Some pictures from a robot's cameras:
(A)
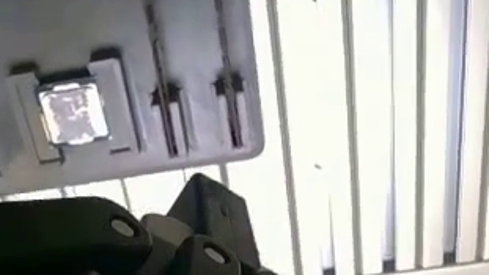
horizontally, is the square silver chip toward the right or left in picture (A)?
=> left
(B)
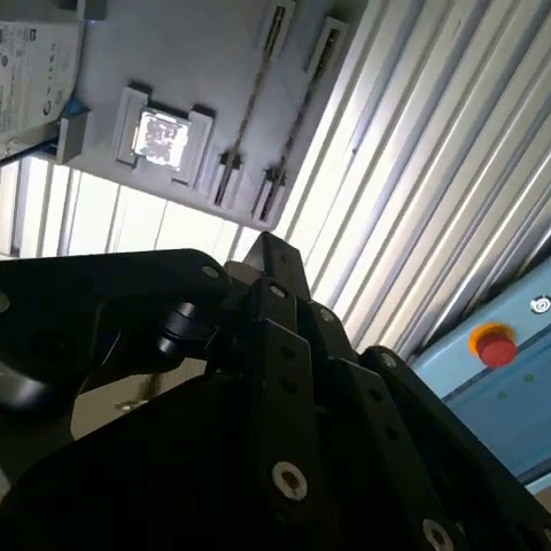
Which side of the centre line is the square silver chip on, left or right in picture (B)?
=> left
